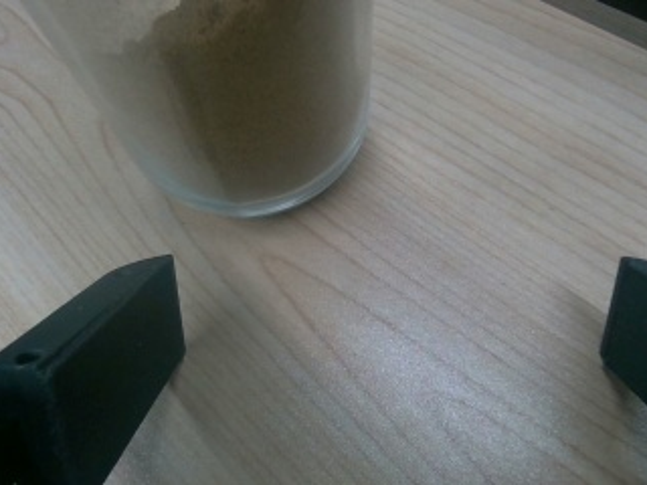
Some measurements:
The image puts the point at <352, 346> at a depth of 4.1 inches.
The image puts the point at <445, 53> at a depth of 5.7 inches.
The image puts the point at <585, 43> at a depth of 5.6 inches.
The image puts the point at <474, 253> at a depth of 4.4 inches.
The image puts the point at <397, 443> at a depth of 3.7 inches.
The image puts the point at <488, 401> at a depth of 3.7 inches.
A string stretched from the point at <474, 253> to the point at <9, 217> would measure 5.0 inches.
